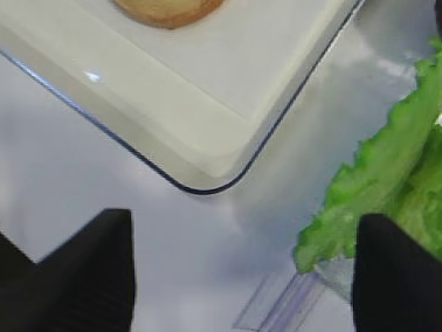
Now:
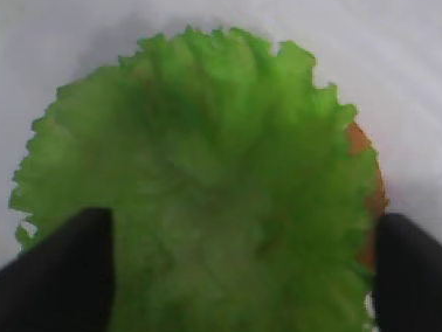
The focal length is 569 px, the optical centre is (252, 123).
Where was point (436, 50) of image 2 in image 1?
out of view
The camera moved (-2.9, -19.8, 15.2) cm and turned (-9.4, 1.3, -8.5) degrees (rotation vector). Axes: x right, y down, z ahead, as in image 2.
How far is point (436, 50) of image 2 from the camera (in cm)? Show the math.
Match in image 1: out of view, so can't triangulate
Estimated depth ≈ 16.3 cm
